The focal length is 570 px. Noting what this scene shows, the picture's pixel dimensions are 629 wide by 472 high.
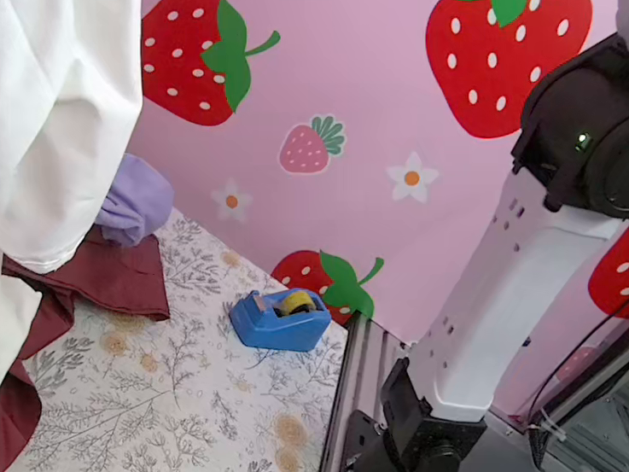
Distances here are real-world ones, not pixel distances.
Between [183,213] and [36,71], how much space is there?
59.1 centimetres

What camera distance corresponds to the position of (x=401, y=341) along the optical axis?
0.837 m

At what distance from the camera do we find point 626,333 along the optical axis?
0.759 metres

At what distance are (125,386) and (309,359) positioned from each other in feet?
0.821

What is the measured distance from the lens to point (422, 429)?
19.57 inches

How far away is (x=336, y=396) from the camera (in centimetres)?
67.8

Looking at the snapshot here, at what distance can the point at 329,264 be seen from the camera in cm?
81.5

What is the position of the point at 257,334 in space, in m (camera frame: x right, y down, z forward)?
(-0.068, 0.104, 0.631)

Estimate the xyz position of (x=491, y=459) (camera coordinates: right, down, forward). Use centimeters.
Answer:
(21.3, 26.3, 74.3)

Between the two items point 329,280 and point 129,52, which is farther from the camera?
point 329,280

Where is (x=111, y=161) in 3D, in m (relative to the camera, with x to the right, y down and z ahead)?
(-0.102, -0.034, 0.273)

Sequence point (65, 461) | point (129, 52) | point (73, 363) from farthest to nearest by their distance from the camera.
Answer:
point (73, 363) > point (65, 461) > point (129, 52)

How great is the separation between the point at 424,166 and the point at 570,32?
0.200 m

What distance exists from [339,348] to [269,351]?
0.120 m

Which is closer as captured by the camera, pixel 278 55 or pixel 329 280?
pixel 278 55

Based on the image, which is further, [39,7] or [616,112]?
[616,112]

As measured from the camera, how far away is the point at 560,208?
15.56 inches

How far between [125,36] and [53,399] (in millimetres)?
305

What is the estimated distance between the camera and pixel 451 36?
685mm

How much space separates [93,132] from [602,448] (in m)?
0.949

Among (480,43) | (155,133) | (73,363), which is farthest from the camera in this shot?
(155,133)

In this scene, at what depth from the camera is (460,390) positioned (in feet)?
1.598

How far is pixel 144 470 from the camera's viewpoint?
0.443m
